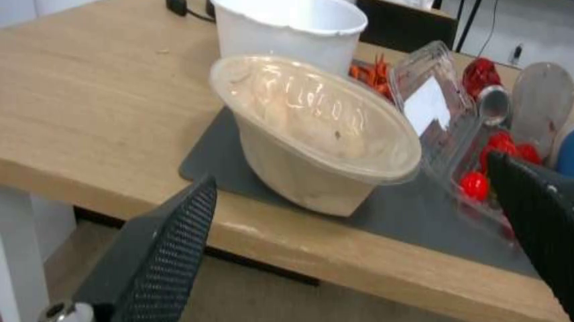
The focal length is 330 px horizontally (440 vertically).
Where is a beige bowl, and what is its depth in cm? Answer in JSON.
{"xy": [325, 140], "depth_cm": 33.0}
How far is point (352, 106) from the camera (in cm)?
33.4
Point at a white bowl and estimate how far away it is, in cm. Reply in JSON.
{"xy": [249, 18], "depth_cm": 36.0}
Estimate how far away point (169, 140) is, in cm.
32.7
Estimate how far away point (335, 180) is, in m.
0.251
